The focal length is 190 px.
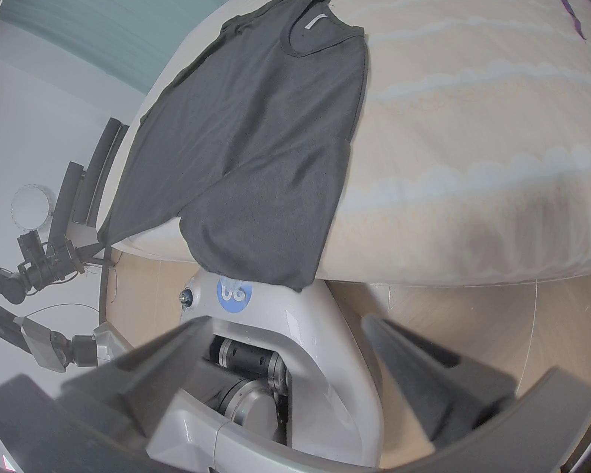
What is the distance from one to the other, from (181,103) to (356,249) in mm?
412

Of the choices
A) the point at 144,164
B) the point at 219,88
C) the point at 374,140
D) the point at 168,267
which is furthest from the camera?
the point at 168,267

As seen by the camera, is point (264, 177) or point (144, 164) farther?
point (144, 164)

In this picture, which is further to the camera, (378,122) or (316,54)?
(316,54)

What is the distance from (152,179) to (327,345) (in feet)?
1.308

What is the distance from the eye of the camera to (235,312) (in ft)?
1.137

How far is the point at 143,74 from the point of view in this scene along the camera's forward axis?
131.8 centimetres

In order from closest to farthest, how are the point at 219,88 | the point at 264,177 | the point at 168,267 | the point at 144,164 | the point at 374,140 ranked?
the point at 374,140, the point at 264,177, the point at 219,88, the point at 144,164, the point at 168,267

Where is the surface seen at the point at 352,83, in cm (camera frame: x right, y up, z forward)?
(4.6, 11.7, 12.1)

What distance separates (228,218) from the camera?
0.498 feet

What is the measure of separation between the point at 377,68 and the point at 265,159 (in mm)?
121

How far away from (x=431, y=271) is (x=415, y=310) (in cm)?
40.7

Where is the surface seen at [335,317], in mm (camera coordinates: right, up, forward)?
(65, -132, 300)

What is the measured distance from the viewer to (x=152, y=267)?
1.098m

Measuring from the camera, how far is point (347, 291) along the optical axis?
1.667 ft

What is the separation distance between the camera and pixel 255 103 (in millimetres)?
171

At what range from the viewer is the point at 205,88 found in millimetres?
250

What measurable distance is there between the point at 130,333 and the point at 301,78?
1.914 metres

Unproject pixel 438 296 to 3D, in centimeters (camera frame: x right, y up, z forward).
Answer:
(34.6, -14.7, 39.8)

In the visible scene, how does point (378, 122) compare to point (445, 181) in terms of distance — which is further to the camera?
point (378, 122)

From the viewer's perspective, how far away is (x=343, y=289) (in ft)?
1.693

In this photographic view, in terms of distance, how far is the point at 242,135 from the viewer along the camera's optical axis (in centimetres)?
16.6

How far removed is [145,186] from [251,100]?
0.849ft
